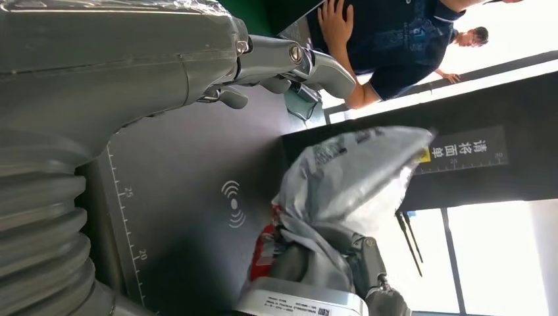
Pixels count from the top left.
| distance camera to the point at (484, 93) | 0.352 m |
| more distant: the point at (368, 123) or the point at (102, 161) | the point at (368, 123) |
| distance from the point at (102, 161) to the point at (368, 123) | 0.339 m |
